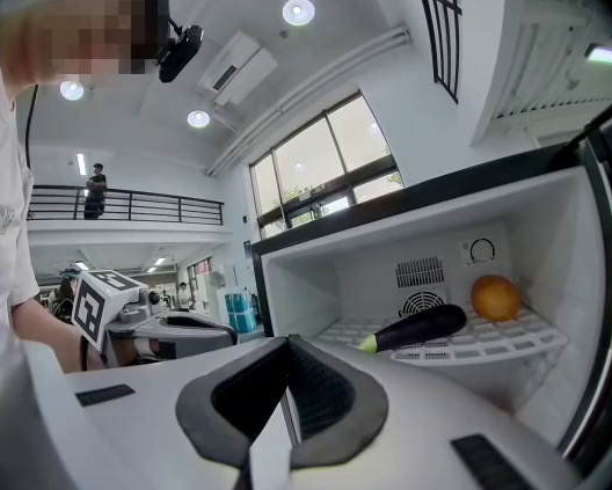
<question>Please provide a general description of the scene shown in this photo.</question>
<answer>The photo shows an open compartment with a white interior, in which an eggplant and a round orange fruit rest on a white rack, with the dark-tipped jaws of a gripper in the foreground. A person stands close by on the left, and a second gripper bearing a black-and-white marker is visible. The surroundings are a bright, high-ceilinged indoor space with large windows and a railed upper level where another person is standing.</answer>
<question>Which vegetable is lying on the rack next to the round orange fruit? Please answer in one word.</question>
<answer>Eggplant</answer>
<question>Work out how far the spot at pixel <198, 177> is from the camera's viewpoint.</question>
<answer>It's 4.42 m away.</answer>
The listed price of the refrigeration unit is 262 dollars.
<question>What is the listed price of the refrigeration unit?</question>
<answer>The listed price of the refrigeration unit is 262 dollars.</answer>
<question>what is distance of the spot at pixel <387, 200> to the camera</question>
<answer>Around 0.15 m.</answer>
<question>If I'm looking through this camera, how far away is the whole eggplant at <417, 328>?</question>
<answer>0.19 m or so.</answer>
